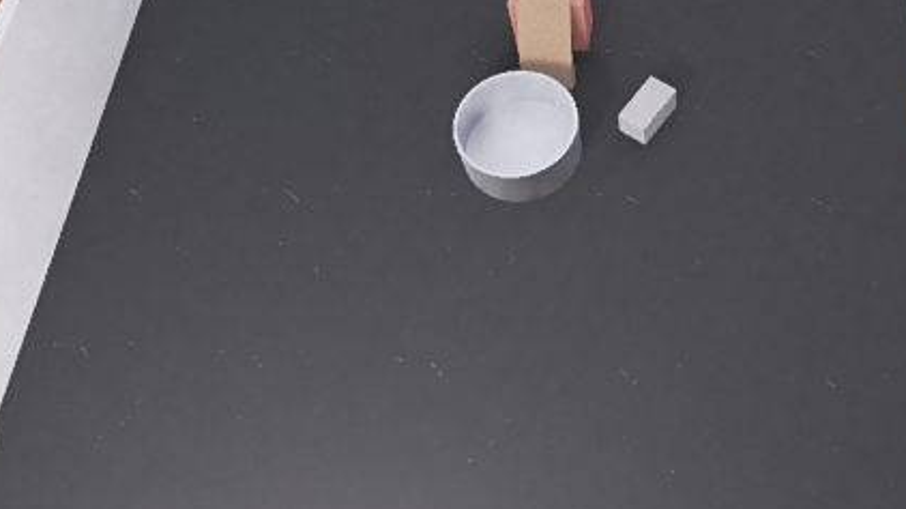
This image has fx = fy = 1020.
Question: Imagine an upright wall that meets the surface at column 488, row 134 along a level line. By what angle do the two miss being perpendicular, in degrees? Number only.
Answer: 1

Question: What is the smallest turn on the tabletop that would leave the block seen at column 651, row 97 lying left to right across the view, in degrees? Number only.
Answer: 50

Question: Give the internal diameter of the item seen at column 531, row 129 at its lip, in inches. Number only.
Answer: 4.9

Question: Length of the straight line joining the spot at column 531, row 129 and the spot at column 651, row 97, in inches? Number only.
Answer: 5.3

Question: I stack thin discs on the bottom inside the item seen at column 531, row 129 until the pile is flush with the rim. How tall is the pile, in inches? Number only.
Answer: 2.0

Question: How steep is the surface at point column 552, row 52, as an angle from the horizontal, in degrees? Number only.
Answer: 60

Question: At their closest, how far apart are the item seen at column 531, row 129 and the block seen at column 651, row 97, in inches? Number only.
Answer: 1.7

